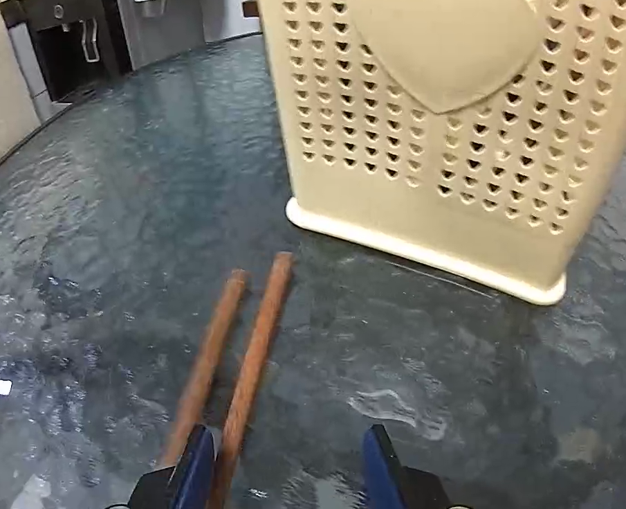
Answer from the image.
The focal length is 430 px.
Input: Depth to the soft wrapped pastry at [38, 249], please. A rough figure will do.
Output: no soft wrapped pastry in this image
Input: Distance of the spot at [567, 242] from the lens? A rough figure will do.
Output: approx. 14 cm
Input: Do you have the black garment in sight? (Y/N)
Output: N
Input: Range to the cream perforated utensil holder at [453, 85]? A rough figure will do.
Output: approx. 12 cm
